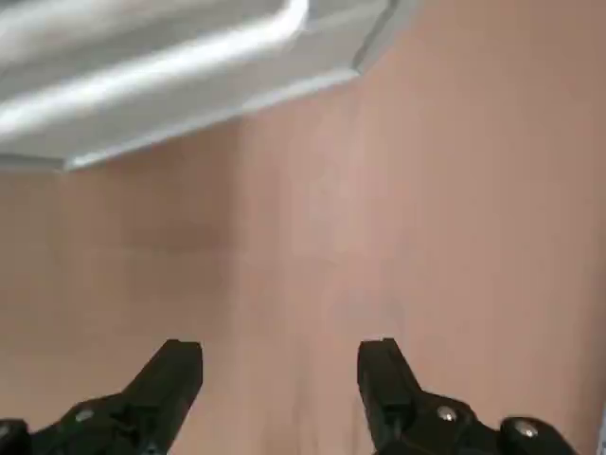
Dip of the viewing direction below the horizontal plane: 82°
